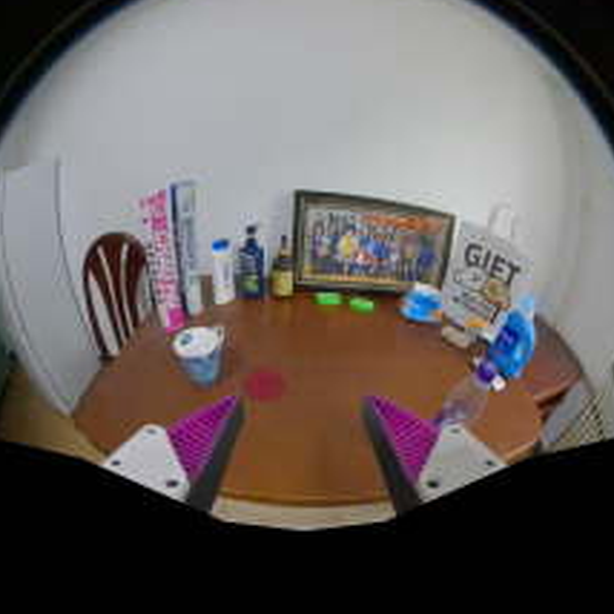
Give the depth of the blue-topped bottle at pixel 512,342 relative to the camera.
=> 20.9 inches
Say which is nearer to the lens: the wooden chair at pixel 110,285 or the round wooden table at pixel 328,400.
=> the round wooden table
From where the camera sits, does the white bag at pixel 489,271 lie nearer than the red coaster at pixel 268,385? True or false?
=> false
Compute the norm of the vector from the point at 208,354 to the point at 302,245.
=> 20.8 inches
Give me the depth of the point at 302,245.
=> 32.7 inches
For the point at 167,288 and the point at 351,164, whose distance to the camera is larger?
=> the point at 351,164
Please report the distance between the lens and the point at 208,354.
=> 16.8 inches
